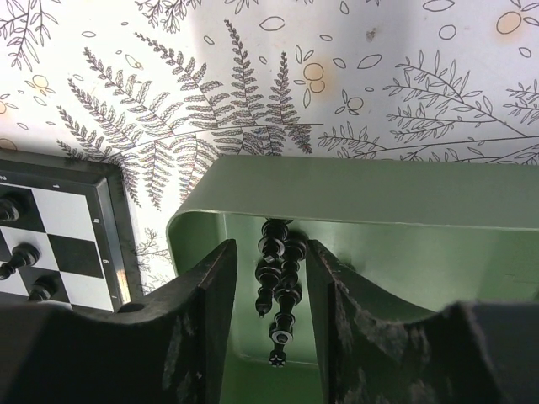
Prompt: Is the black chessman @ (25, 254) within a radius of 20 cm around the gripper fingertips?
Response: yes

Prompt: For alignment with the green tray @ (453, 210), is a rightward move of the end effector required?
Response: yes

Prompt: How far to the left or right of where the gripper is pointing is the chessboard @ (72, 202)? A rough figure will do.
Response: left by 11 cm

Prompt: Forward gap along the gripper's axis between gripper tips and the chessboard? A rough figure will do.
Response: ~4 cm

